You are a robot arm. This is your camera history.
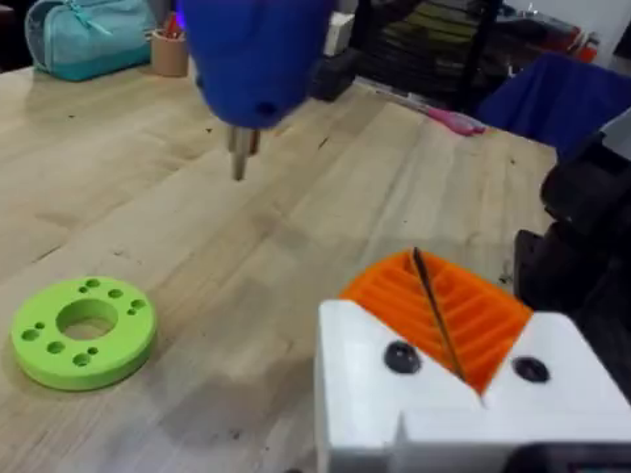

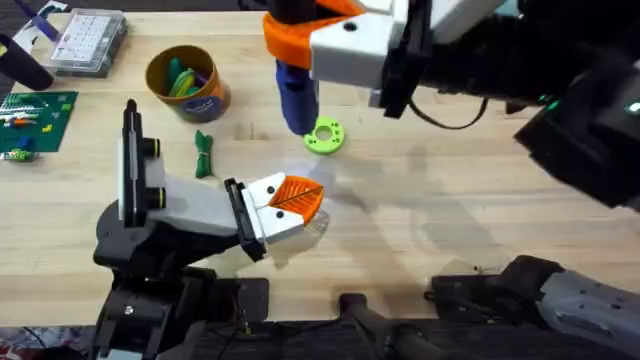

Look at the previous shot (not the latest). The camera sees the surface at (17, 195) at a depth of 42.5 centimetres.
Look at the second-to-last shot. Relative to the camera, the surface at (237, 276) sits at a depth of 40.6 centimetres.
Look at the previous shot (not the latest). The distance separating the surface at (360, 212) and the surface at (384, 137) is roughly 23.2 centimetres.
